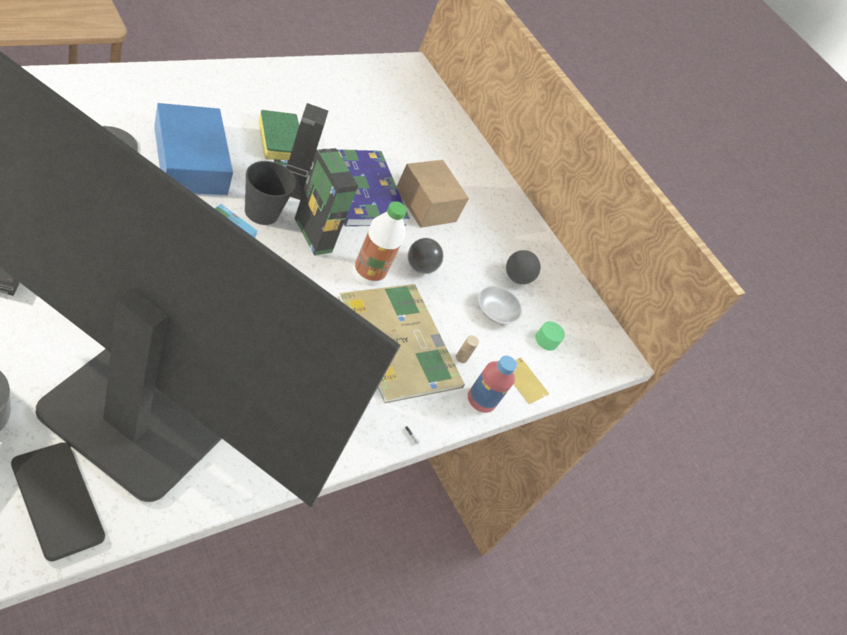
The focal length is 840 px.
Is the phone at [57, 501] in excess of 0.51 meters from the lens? Yes.
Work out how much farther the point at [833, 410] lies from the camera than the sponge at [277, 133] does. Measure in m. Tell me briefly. Something like 1.49 meters.
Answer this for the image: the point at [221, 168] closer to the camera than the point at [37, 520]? No.
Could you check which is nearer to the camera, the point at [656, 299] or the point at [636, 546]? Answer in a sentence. The point at [656, 299] is closest.
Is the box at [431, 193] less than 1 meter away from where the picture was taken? No.
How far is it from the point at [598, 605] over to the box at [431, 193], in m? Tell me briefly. Roughly 1.30 meters.
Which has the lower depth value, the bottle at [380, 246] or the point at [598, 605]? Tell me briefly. The bottle at [380, 246].
